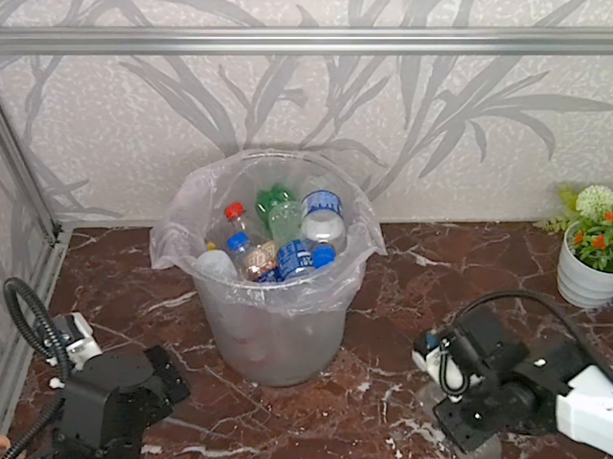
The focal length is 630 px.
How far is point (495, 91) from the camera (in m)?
1.060
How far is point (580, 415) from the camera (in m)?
0.555
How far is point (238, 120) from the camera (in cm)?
109.3
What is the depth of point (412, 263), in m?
1.175
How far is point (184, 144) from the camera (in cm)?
113.2
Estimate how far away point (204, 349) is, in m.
1.053
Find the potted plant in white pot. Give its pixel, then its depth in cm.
(604, 247), 98.9 cm
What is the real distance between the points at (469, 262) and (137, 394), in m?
0.786
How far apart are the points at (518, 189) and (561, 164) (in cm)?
8.7
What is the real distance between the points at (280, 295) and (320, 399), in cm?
27.7
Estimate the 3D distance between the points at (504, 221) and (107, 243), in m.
0.774
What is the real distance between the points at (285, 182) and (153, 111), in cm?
28.8
